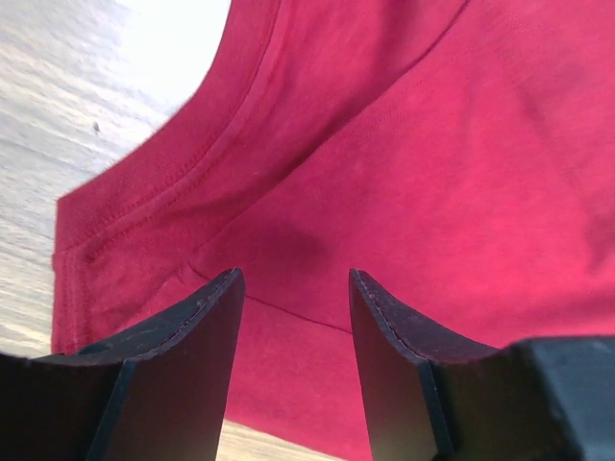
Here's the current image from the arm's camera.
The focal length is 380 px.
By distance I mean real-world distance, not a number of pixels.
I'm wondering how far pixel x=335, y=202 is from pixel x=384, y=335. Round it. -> approximately 9 cm
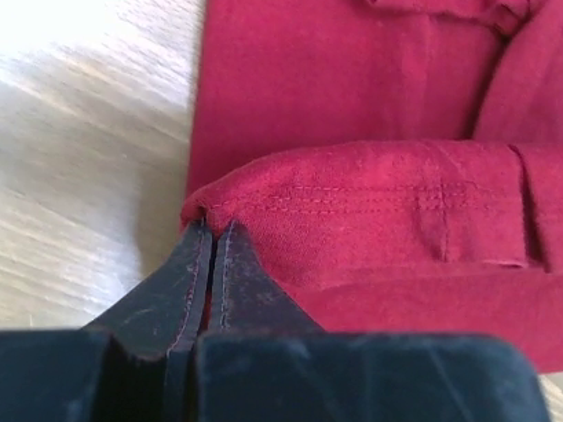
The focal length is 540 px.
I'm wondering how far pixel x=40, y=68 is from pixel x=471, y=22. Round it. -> approximately 19 cm
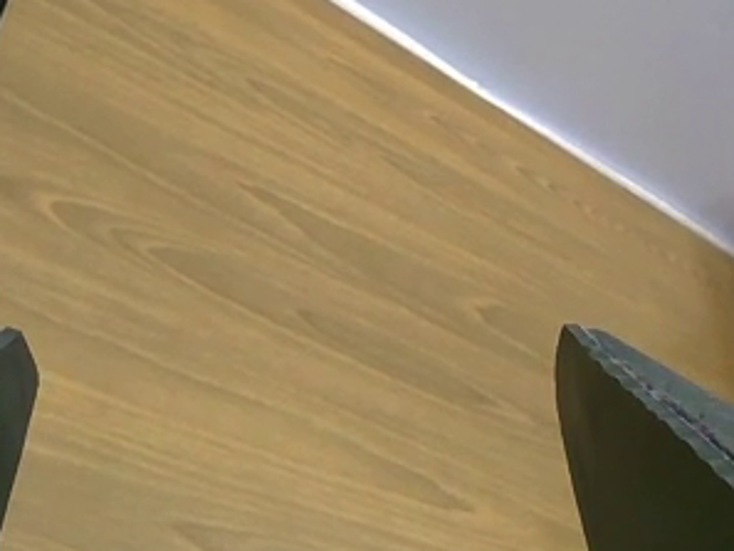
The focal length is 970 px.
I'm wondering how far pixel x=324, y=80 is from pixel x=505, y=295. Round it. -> approximately 20 cm
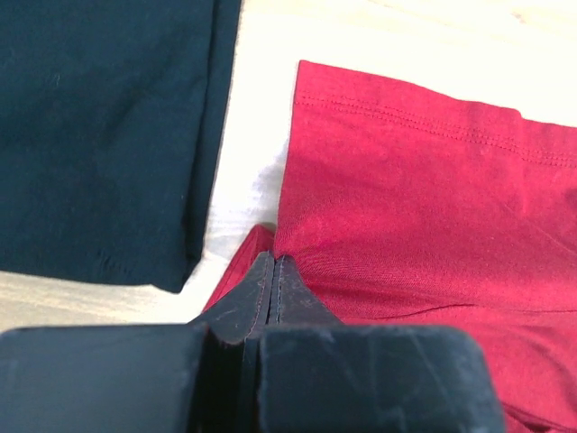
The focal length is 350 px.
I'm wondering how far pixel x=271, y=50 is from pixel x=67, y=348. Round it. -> approximately 21 cm
